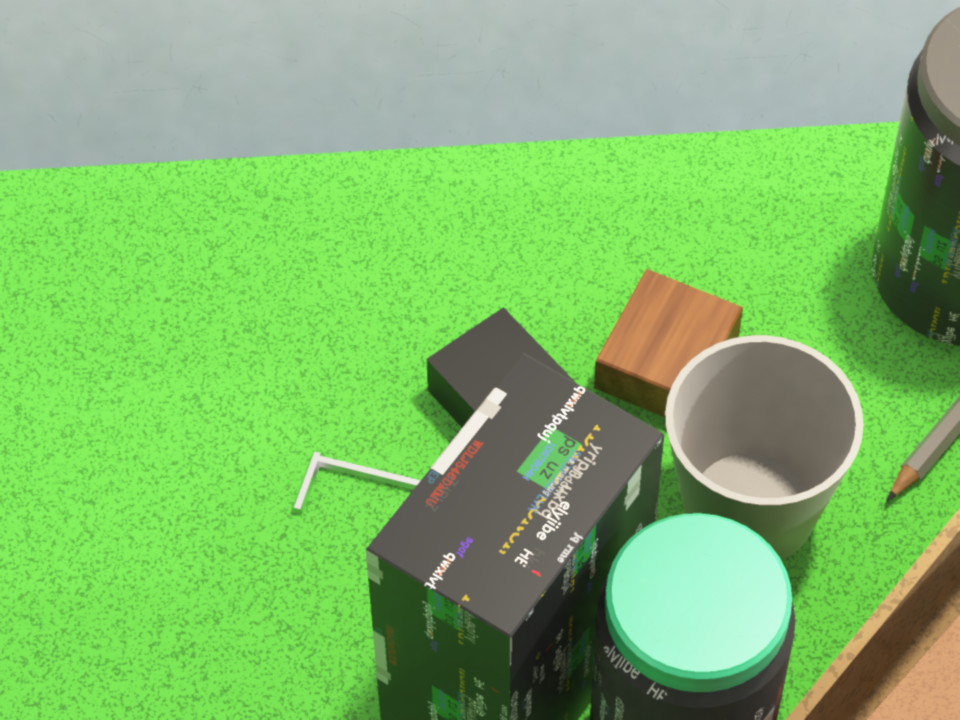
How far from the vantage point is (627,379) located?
1.188 meters

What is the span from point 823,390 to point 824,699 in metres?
0.144

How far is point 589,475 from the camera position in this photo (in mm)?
1000

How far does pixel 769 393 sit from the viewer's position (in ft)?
3.788

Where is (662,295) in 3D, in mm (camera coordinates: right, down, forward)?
(80, -28, 1204)

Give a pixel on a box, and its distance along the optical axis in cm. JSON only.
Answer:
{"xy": [509, 554], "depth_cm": 98.3}

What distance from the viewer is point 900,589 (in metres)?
1.071

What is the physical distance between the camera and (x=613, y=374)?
1.190m

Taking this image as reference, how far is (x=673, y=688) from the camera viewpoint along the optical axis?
99.6 centimetres

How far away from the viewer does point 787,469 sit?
1181 millimetres

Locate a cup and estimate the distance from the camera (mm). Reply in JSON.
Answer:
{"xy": [763, 435], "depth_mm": 1175}

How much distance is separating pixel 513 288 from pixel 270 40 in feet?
1.354

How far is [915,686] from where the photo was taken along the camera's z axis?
39.93 inches

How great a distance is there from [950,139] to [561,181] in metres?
0.222

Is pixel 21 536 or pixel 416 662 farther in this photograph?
pixel 21 536

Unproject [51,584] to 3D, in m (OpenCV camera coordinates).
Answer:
(-0.182, 0.095, 1.158)

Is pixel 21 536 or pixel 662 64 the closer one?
pixel 21 536

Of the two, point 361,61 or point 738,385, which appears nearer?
point 738,385
